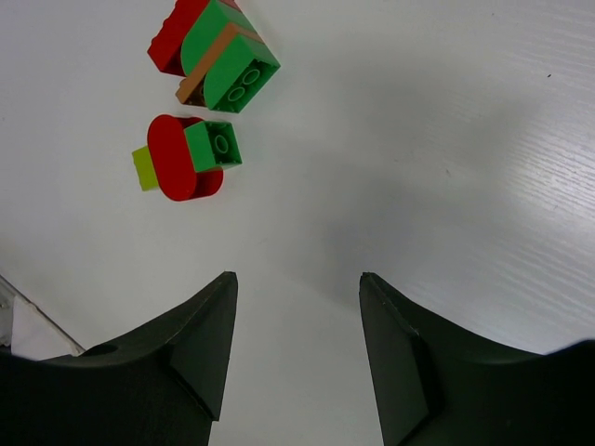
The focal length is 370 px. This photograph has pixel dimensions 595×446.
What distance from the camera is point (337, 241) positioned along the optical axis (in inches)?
9.88

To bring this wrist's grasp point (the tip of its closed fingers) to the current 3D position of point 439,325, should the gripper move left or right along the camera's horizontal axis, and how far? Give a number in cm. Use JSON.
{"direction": "right", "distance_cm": 3.6}

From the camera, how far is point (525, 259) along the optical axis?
20.2 cm

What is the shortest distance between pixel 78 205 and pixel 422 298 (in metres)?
0.345

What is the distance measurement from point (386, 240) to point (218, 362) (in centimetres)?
14.8

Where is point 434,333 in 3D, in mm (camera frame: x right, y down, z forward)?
(30, 24, 84)

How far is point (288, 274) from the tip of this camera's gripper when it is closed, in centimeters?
12.6

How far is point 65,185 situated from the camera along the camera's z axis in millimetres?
376

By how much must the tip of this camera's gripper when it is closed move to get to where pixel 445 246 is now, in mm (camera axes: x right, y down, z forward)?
(88, -10, 71)

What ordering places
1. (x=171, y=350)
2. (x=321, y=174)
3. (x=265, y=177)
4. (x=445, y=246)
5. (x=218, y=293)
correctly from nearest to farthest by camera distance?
1. (x=171, y=350)
2. (x=218, y=293)
3. (x=445, y=246)
4. (x=321, y=174)
5. (x=265, y=177)

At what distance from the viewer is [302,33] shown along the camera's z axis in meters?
0.234

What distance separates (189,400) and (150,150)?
0.229 metres

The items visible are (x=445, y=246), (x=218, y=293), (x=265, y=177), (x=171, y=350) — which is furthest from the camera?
(x=265, y=177)

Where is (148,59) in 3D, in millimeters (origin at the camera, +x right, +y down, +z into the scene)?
(-127, -136, 295)

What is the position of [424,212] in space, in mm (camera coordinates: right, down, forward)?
(73, -9, 222)

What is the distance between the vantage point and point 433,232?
22.2 centimetres

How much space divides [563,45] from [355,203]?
0.442ft

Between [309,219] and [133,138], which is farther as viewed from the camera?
[133,138]

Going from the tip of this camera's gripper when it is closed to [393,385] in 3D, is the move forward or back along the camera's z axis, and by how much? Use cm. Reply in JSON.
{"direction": "back", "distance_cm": 5.1}

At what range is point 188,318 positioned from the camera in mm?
95

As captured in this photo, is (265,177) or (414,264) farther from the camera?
(265,177)

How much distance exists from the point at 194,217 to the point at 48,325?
0.286 m

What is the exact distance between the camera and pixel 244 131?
268mm

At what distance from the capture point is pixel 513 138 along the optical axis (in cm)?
19.4

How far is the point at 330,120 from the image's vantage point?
0.237 metres

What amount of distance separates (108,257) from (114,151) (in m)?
0.108
